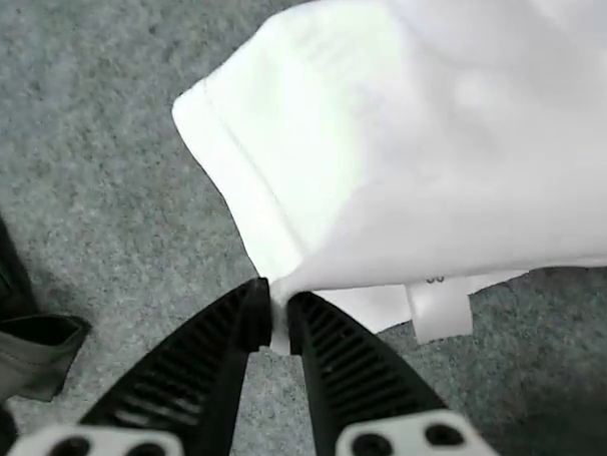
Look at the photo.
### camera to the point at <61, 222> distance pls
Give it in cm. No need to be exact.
22 centimeters.

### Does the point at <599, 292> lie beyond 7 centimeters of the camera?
Yes.

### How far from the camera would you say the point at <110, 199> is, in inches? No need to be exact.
8 inches.

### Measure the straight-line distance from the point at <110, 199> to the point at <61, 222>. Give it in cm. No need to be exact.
3 centimeters.

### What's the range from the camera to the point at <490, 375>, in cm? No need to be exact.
18 centimeters.

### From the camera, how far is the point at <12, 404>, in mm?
232 millimeters.

